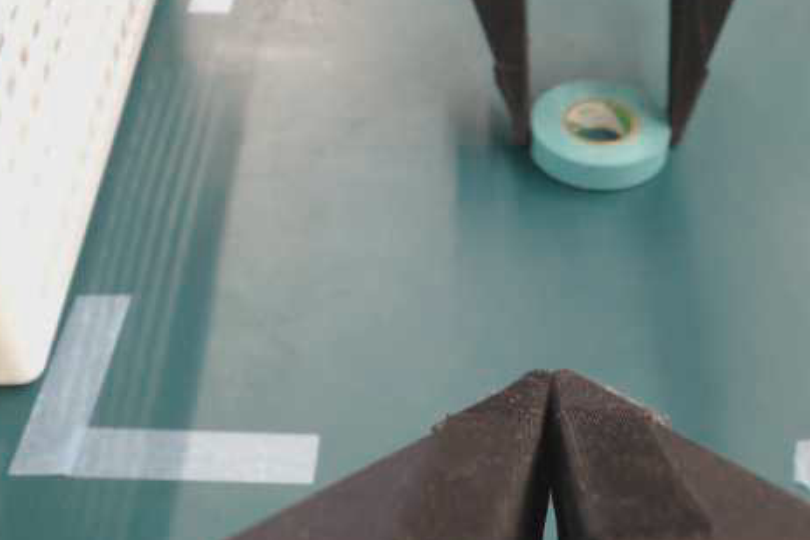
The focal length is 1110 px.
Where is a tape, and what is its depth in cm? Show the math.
Location: (599, 140)
Endpoints: (533, 135), (669, 135)
Size in the image = 669 - 533 = 136 px
Physical size: about 4.9 cm
Depth = focal length * physical size / size in the image = 1110 * 4.9 / 136 = 40.0 cm
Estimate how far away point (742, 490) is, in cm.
9.8
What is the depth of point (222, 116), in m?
0.42
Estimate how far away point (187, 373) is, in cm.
33.6
